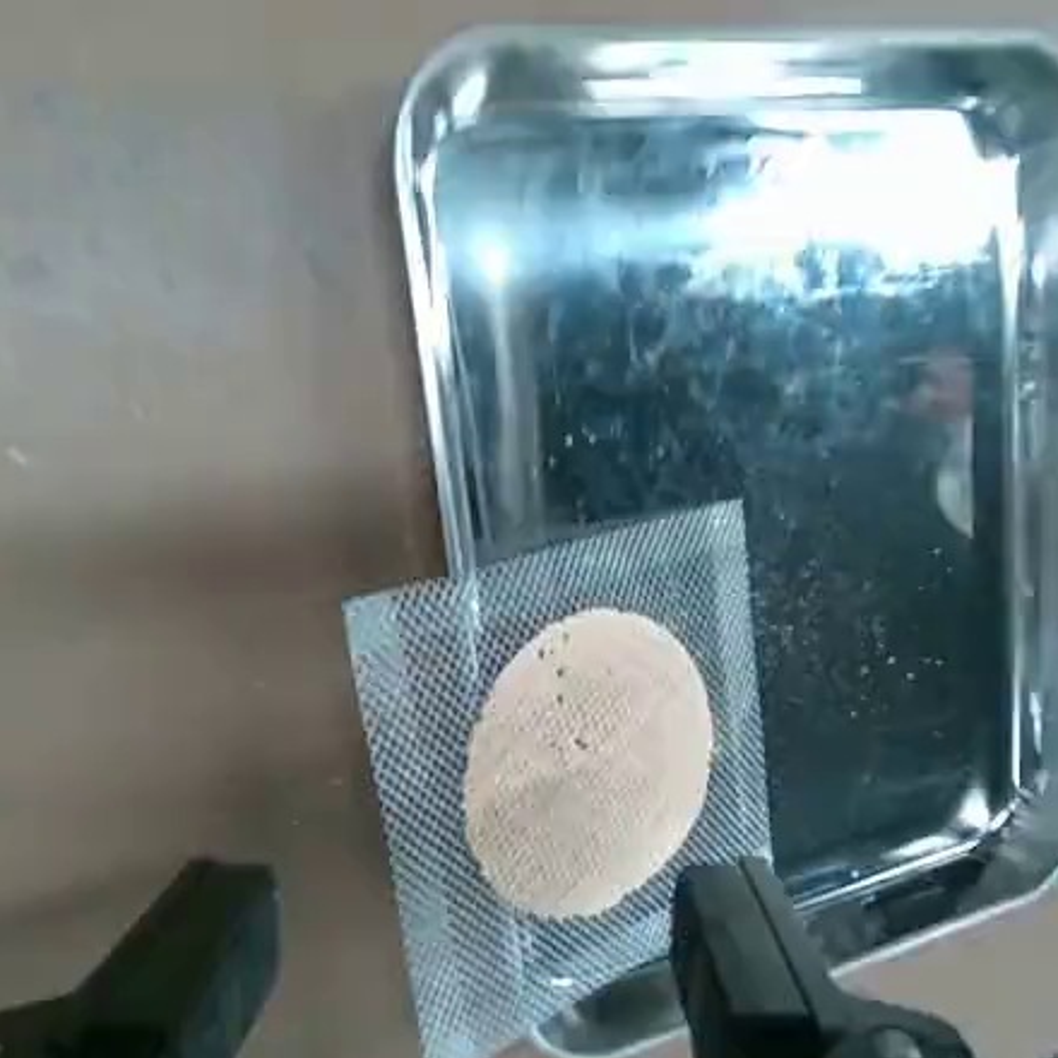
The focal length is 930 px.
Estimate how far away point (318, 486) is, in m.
0.226
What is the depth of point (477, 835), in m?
0.227
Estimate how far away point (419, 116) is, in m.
0.204
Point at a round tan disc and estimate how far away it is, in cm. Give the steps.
Pixel: (587, 758)
Edges: (589, 609), (589, 917)
Size in the image = 917 - 609 = 308 px
Actual size ≈ 8.4 cm
Distance from the camera = focal length × actual size / size in the image = 930 × 8.4 / 308 = 25.4 cm
